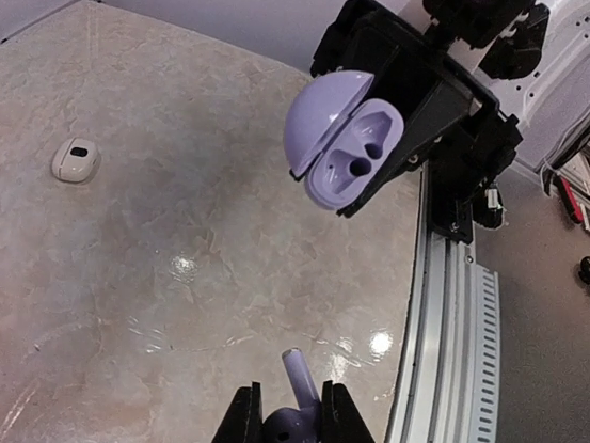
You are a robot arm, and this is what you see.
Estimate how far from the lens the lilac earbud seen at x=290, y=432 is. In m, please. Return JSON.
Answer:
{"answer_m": 0.083}
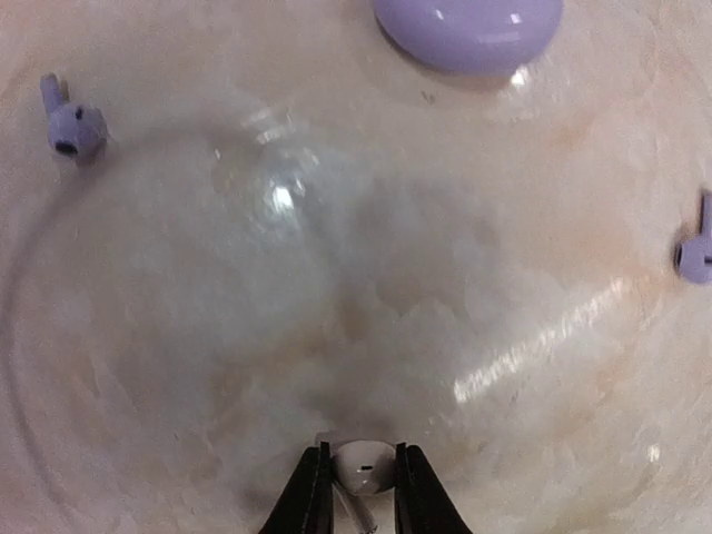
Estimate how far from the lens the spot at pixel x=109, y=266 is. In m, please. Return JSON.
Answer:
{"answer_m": 0.095}
